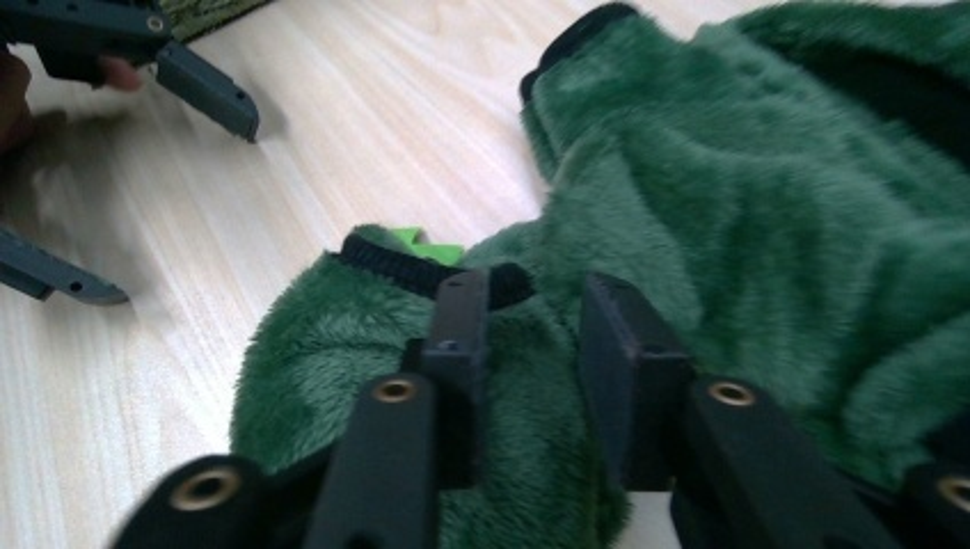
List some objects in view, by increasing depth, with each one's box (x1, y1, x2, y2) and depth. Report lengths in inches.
bright green object: [231, 2, 970, 549], 4.4 in
bright green object: [391, 226, 464, 265], 6.7 in

